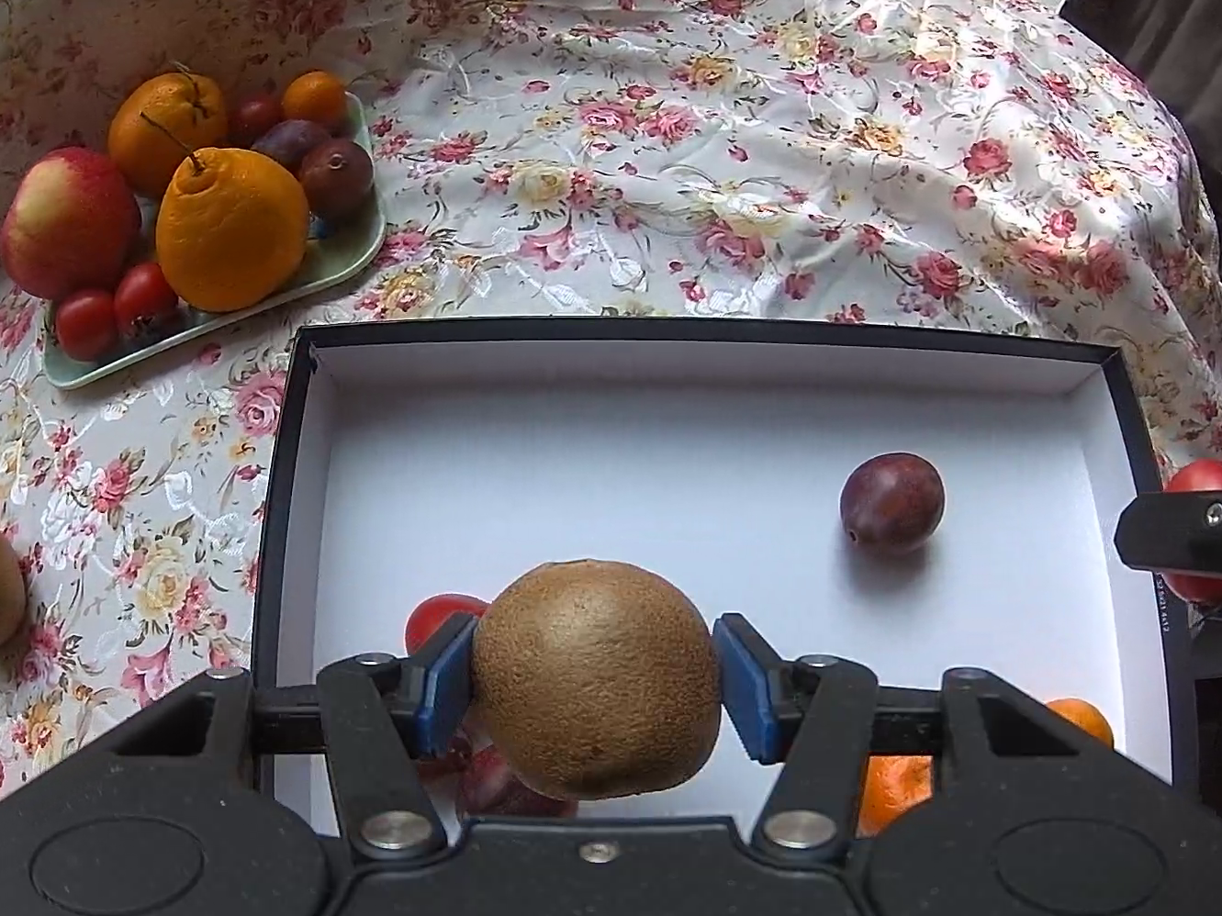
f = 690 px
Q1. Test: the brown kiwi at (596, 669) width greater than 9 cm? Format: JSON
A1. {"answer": false}

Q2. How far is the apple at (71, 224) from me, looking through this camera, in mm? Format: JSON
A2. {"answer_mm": 218}

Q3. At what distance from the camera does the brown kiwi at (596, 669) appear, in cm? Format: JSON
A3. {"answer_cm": 12.0}

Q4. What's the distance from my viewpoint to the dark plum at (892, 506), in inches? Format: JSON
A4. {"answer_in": 8.2}

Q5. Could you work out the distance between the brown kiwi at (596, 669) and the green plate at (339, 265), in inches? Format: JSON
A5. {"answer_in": 8.8}

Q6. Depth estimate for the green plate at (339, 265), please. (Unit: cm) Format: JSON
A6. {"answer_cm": 27.0}

